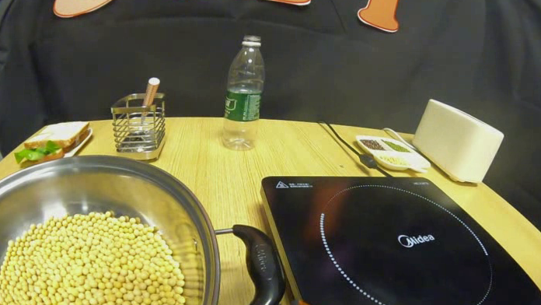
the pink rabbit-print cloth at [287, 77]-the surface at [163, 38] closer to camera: not found
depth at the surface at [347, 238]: 19.7 cm
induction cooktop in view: true
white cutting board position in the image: no white cutting board visible
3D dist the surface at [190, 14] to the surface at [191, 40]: 9.0 cm
